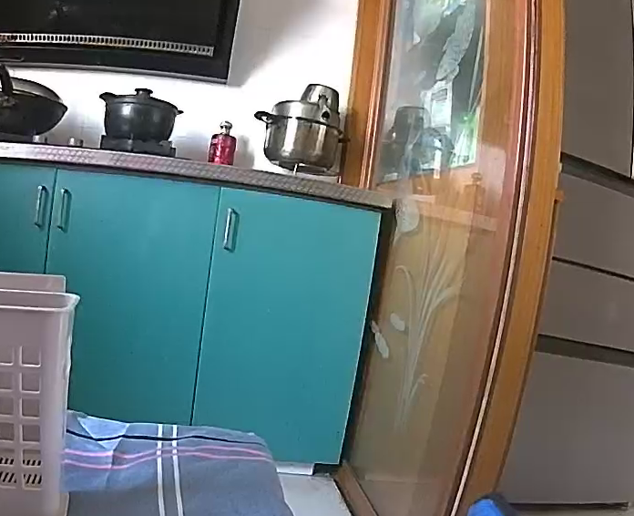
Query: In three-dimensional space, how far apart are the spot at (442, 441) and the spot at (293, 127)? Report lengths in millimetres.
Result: The actual distance between the spot at (442, 441) and the spot at (293, 127) is close to 1093 millimetres.
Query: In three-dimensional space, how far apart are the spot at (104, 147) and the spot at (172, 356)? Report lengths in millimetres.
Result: The actual distance between the spot at (104, 147) and the spot at (172, 356) is close to 647 millimetres.
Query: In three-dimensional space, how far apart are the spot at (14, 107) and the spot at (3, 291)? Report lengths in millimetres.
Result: The actual distance between the spot at (14, 107) and the spot at (3, 291) is close to 1269 millimetres.
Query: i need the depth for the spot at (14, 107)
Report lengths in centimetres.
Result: In camera coordinates, the spot at (14, 107) has a depth of 136.0 centimetres.
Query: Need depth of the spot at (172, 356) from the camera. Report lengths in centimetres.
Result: The range from the camera to the spot at (172, 356) is 136.0 centimetres.
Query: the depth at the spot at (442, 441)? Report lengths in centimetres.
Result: Relative to the camera, the spot at (442, 441) sits at a depth of 98.5 centimetres.
